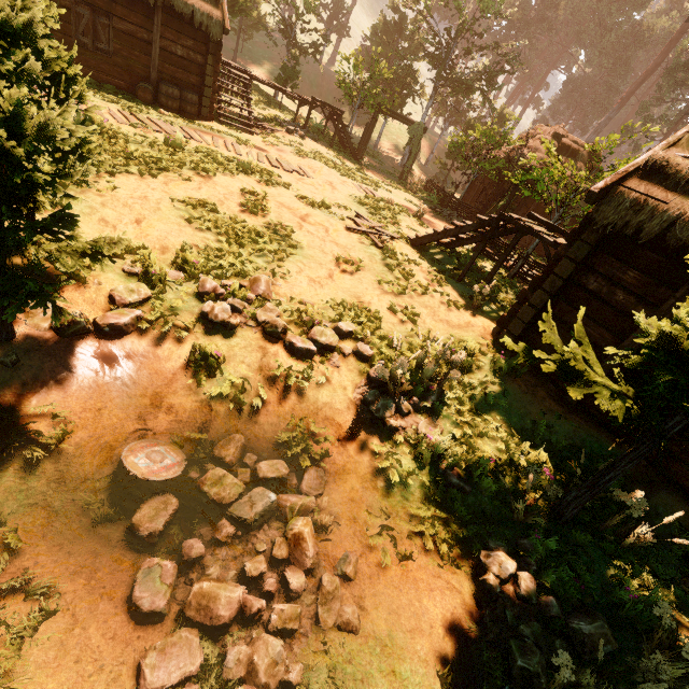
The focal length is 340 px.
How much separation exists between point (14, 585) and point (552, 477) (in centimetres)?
688

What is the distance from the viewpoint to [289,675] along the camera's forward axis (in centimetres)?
344

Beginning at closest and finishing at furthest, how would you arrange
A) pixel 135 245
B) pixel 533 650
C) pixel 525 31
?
pixel 533 650 → pixel 135 245 → pixel 525 31

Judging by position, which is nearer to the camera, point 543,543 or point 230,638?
point 230,638

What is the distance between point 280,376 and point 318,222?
19.6 ft

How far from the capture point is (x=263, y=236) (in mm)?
8562

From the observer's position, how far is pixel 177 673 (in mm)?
3105

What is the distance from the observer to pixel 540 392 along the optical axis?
7.13 m

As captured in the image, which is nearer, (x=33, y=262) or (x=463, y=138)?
(x=33, y=262)

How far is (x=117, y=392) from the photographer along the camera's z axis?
4.85 m

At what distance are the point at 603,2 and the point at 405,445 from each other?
230 ft

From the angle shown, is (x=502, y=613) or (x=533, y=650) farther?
(x=502, y=613)

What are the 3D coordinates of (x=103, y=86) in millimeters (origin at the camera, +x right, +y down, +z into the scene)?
(-8774, -9402, 12562)

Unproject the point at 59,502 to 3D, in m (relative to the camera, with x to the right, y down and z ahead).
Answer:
(-3.25, 1.80, 3.93)

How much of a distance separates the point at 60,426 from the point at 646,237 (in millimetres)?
9143

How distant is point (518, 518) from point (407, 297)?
5.35 meters

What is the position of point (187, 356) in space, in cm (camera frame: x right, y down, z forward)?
(-251, 20, 552)

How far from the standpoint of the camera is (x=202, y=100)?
14508 mm

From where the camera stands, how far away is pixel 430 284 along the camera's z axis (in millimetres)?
9453

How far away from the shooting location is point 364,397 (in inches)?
238

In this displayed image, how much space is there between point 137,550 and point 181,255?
5.01m

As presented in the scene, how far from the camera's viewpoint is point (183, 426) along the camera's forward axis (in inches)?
197

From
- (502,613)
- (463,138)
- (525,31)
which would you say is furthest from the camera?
(525,31)
